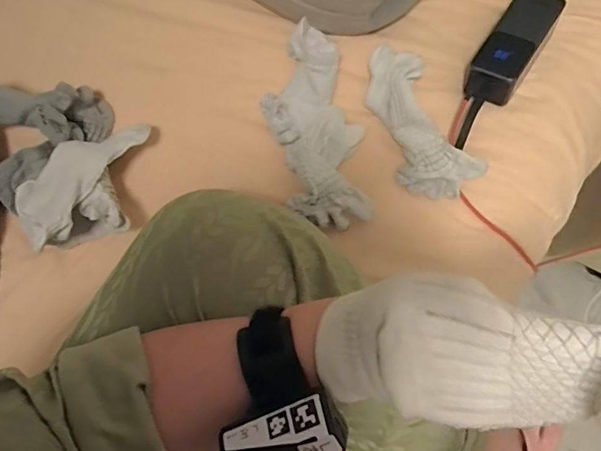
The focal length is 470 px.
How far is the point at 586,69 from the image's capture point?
58.3 centimetres

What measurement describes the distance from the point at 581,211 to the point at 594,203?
2.4 centimetres

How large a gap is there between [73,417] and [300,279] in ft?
0.60

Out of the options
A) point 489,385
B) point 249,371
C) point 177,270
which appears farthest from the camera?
point 177,270

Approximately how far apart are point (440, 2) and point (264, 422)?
552 millimetres

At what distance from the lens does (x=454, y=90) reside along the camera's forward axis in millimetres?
582

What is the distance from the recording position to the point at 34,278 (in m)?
0.51

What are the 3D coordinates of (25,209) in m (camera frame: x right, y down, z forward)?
(-0.292, -0.017, 0.476)

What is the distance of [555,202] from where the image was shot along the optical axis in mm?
596

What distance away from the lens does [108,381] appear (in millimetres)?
283

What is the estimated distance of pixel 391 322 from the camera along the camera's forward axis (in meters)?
0.25

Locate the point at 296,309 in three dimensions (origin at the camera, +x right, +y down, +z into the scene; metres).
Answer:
(-0.003, 0.056, 0.312)

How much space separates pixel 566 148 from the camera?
1.889 feet

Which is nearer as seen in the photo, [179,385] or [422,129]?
[179,385]

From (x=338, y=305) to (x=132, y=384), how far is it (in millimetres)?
134

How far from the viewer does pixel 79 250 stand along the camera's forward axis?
20.65 inches

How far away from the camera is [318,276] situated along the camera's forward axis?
38.2 centimetres

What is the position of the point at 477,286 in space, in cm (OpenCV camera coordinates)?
(8.6, 3.0, 23.7)

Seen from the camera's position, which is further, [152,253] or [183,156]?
[183,156]

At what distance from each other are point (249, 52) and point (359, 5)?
0.14 meters

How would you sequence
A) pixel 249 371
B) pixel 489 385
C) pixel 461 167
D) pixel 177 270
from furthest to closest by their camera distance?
1. pixel 461 167
2. pixel 177 270
3. pixel 249 371
4. pixel 489 385

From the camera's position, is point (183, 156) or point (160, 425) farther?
point (183, 156)

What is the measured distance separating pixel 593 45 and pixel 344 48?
296 millimetres
